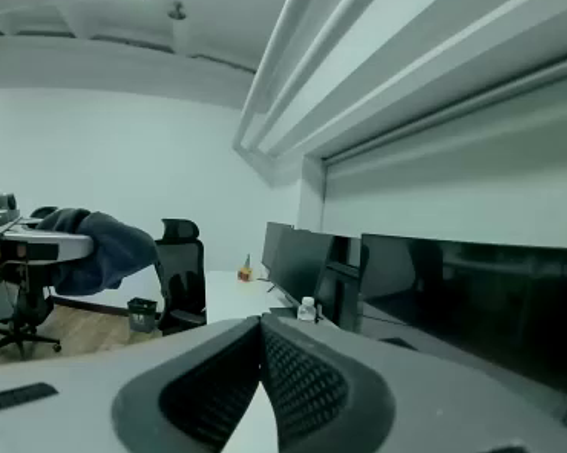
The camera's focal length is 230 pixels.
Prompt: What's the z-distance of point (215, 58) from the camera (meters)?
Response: 2.274 m

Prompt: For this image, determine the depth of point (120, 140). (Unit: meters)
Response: 1.979 m

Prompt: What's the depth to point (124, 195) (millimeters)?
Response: 2012 mm

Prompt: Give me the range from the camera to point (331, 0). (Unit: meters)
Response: 1.281 m

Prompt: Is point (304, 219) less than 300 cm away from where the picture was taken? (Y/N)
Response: Y

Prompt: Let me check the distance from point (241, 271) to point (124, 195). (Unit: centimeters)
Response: 145.9 cm

